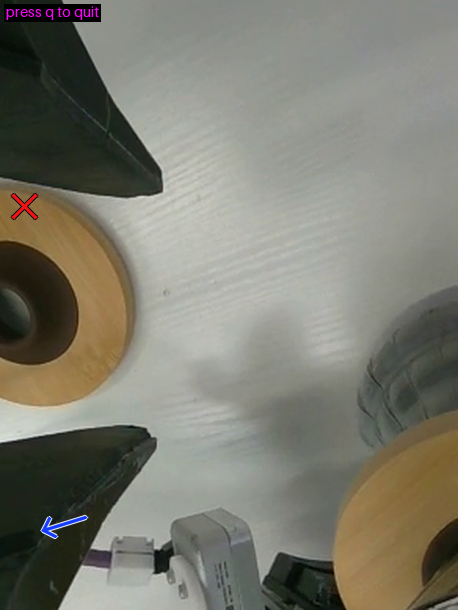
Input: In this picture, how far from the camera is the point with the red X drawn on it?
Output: about 29.2 centimetres
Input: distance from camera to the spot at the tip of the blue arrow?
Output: about 8.1 centimetres
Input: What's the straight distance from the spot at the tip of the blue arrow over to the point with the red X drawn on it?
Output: about 23.7 centimetres
